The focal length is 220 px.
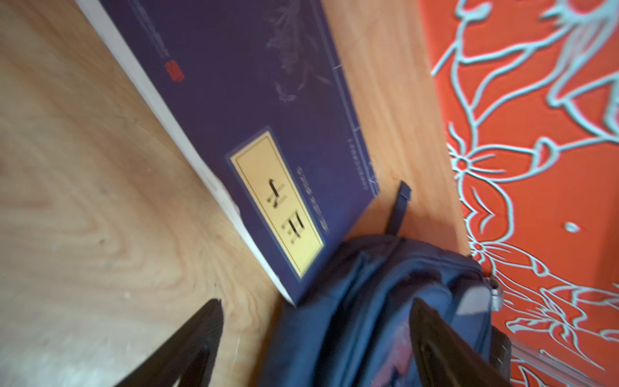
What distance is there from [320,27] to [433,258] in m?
0.222

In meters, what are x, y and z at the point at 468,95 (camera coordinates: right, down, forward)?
(0.215, -0.117, 0.303)

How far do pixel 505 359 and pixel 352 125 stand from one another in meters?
0.646

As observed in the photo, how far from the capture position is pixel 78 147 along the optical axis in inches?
3.81

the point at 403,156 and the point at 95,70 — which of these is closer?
the point at 95,70

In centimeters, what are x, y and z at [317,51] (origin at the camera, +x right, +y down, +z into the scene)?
(0.2, -9.3, 16.1)

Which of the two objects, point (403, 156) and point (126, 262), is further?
point (403, 156)

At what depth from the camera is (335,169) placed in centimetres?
18.0

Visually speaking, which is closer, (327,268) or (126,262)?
(126,262)

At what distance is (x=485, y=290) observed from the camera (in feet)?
0.938

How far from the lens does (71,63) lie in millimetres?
93

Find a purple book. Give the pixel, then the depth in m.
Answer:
(250,117), 0.125 m

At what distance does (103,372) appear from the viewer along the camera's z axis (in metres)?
0.111

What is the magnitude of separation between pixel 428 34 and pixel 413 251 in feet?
0.839

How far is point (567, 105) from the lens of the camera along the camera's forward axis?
0.815ft

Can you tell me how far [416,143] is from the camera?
0.276 meters

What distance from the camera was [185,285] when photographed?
13.0 cm

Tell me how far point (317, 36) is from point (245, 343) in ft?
0.712
